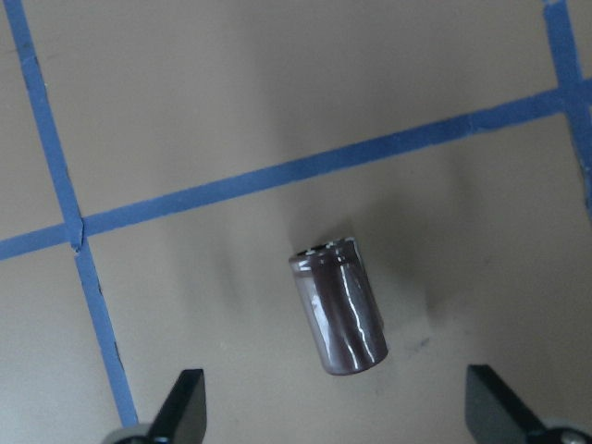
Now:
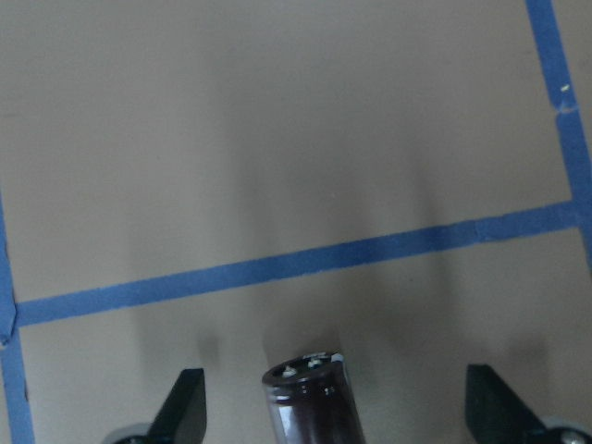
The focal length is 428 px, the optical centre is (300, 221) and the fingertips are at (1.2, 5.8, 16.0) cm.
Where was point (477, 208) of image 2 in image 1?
[470, 103]
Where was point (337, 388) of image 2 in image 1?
[349, 261]
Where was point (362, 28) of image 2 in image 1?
out of view
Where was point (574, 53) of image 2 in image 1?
out of view
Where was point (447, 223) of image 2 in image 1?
[443, 119]
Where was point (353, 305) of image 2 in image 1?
[363, 197]
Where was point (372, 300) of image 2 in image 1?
[379, 192]
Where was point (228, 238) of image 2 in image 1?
[252, 148]
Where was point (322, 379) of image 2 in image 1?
[336, 253]
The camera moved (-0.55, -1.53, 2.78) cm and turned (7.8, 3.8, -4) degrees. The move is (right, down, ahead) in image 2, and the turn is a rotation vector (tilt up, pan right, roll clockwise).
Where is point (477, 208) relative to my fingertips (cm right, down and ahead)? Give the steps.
Match in image 1: (470, 103)
Lens distortion: small
Corrected for the turn = (470, 103) rotated by (-7.8, -3.8, 4) degrees = (439, 176)
Parallax in x = 439 − 477 = -38 px
Pixels from centre = 439 − 300 = 139 px
Depth = (focal length × move right − pixels from centre × move ahead) / parallax = (428 × (-0.55) − 139 × 2.78) / (-38) = (-235.4 − 386.42) / (-38) = -621.82 / (-38) = 16.4 cm
Right of the camera = (x − centre x) × depth / focal length = (477 − 300) × 16.4 / 428 = 6.8 cm
Down from the camera = (y − centre y) × depth / focal length = (208 − 221) × 16.4 / 428 = -0.5 cm
Offset = (right, down, depth) − fingertips = (6.8, -0.5, 16.4) − (1.2, 5.8, 16.0) = (5.6, -6.3, 0.4) cm
If I closed now, would that point be between the fingertips? no
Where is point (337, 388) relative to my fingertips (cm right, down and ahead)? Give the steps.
Match in image 1: (349, 261)
Lens distortion: small
Corrected for the turn = (349, 261) rotated by (-7.8, -3.8, 4) degrees = (316, 323)
Parallax in y = 323 − 388 = -65 px
Pixels from centre = 323 − 221 = 102 px
Depth = (focal length × move down − pixels from centre × move ahead) / parallax = (428 × (-1.53) − 102 × 2.78) / (-65) = (-654.84 − 283.56) / (-65) = -938.4 / (-65) = 14.4 cm
Right of the camera = (x − centre x) × depth / focal length = (337 − 300) × 14.4 / 428 = 1.2 cm
Down from the camera = (y − centre y) × depth / focal length = (388 − 221) × 14.4 / 428 = 5.6 cm
Offset = (right, down, depth) − fingertips = (1.2, 5.6, 14.4) − (1.2, 5.8, 16.0) = (0.0, -0.2, -1.6) cm
If I closed now, would that point be between the fingertips? yes
